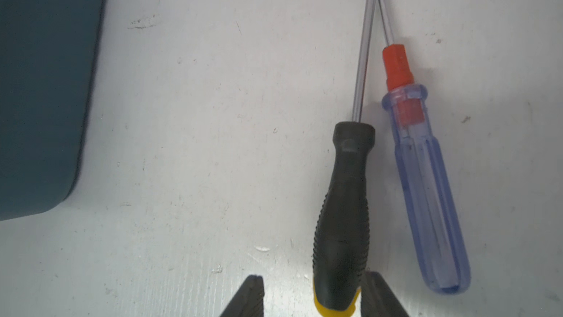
Sideways and up-down adjustment to point the claw at the yellow cap at (334,314)?
[1] 13 mm right; 26 mm down
[2] 13 mm right; 26 mm up

1

